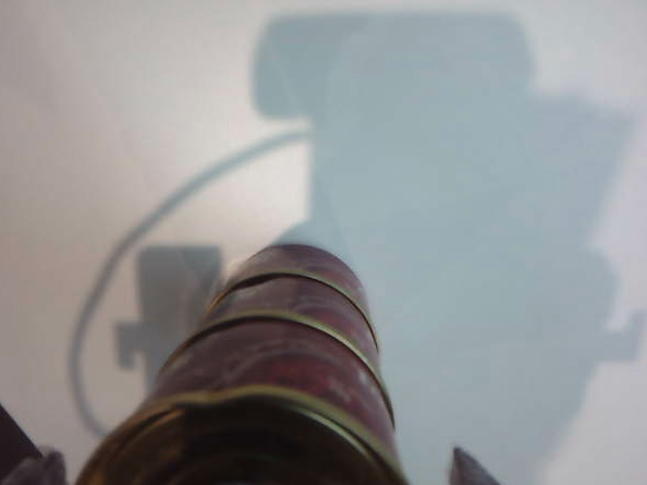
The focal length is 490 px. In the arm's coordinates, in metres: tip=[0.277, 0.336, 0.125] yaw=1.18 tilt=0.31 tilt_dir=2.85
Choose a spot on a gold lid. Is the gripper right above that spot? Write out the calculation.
Gold lid: pixel (243, 469)
Where the gripper would land: (291, 307)
Offset right in the picture ~ 0.001 m
Offset up in the picture ~ 0.011 m (measured in the arm's xy plane; from this camera angle, the point appears below the landing spot)
Picture right, in the arm's axes = (cos(yaw), sin(yaw)) = (cos(1.18), sin(1.18)) = (0.381, 0.925)
Picture up, in the arm's axes = (-sin(yaw), cos(yaw)) = (-0.925, 0.381)
Move = offset right * picture right + offset up * picture up = 0.001 * (0.381, 0.925) + 0.011 * (-0.925, 0.381) = (-0.010, 0.005) m
New position = tip + move = (0.277, 0.336) + (-0.010, 0.005) = (0.267, 0.341) m
Length of the move = sqrt((-0.010)**2 + 0.005**2) = 0.011 m
Lined up (within 0.02 m)? 0.011 < 0.02, so yes
